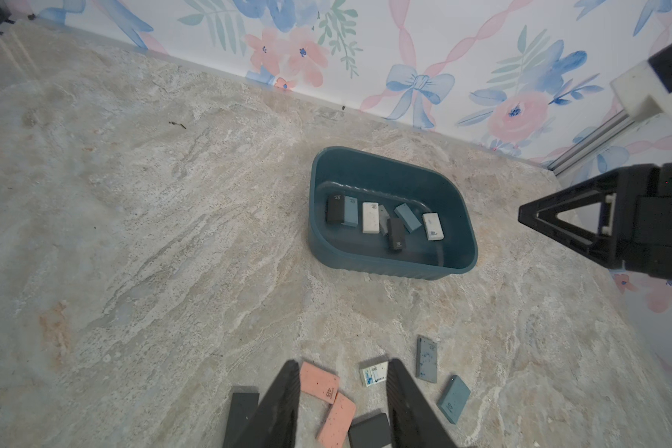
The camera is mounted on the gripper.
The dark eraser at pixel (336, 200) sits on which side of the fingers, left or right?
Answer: left
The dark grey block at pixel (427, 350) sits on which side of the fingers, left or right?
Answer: right
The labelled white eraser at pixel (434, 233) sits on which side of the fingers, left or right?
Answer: right
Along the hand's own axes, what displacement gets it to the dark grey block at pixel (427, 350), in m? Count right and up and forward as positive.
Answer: 0.104, -0.193, 0.159
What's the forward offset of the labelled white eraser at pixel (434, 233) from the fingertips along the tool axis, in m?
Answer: 0.305
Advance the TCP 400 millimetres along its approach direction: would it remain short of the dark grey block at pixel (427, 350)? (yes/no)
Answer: No.
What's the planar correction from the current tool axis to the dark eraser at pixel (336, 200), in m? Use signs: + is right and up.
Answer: -0.013, -0.054
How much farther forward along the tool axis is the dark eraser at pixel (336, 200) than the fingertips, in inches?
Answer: 11.4
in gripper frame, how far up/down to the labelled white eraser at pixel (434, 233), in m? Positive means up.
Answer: -0.115
